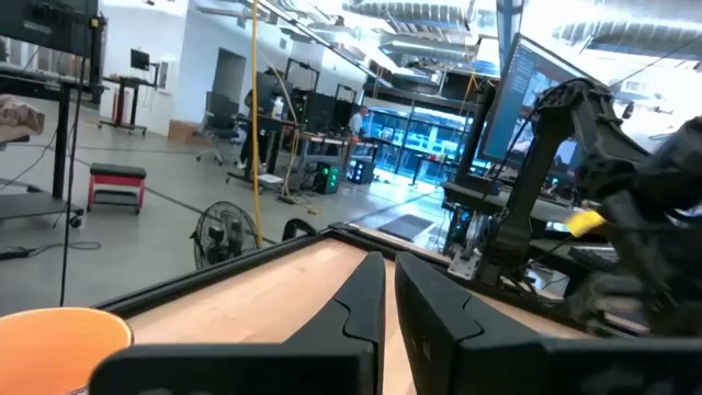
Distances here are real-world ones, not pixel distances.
The straight-line distance between the spot at pixel [457, 20] and the spot at pixel [133, 98] is 496 centimeters.
The estimated depth of the spot at pixel [127, 341] from the camera is 22 centimeters.
The picture puts the spot at pixel [278, 201] at a depth of 443 centimeters.
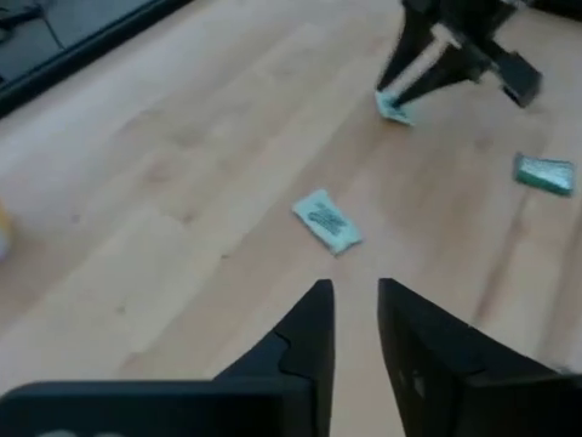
The straight-line distance between the spot at pixel [570, 103] and the spot at pixel [68, 80] is 57 centimeters.
The estimated depth of the spot at pixel [429, 245] from the camera is 32 centimeters.
The picture puts the spot at pixel [251, 255] at a depth of 32 centimeters.
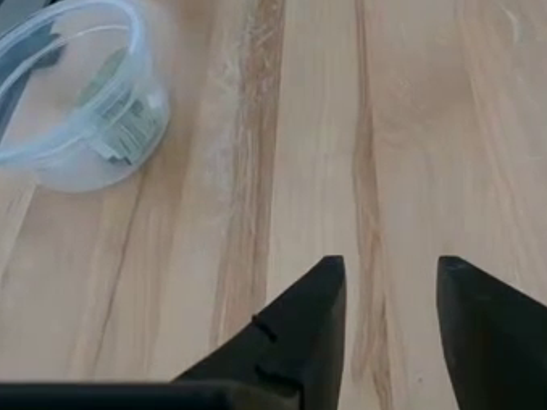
The straight-line distance between the spot at pixel [484, 351] and the spot at pixel [157, 289] is 17 centimeters.
The estimated depth of the spot at pixel [318, 21] from the camera is 29 centimeters.
The picture puts the spot at pixel [496, 176] at a depth of 20 centimeters.
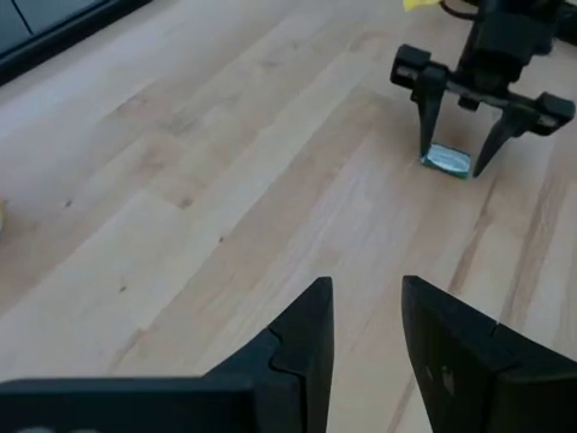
The straight-line distance between the spot at pixel [265, 189] and the spot at pixel [453, 90] is 22 centimeters.
The estimated depth of the spot at pixel [147, 337] from the camera is 30 centimeters.
The picture puts the spot at pixel [236, 250] at a depth of 34 centimeters.
